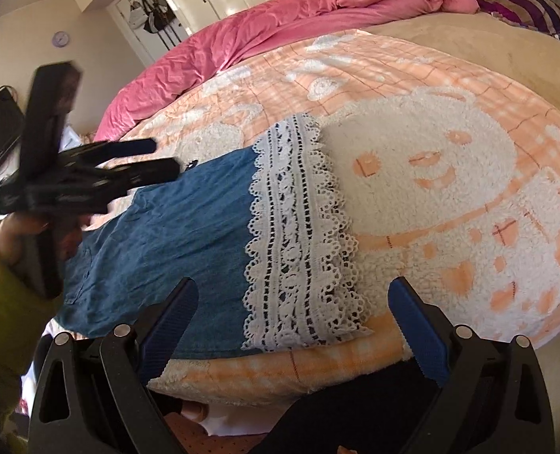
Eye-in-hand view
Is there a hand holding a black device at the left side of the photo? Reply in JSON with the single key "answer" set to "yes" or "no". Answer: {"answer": "yes"}
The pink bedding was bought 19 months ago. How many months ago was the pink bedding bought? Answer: The pink bedding was bought 19 months ago.
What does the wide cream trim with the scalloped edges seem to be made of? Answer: Lace or crocheted thread
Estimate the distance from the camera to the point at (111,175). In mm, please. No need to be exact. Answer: 127
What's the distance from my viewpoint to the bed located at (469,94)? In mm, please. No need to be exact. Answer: 183
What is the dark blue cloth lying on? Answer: The dark blue cloth is lying on the orange and white patterned bedspread.
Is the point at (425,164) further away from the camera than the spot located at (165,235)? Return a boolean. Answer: False
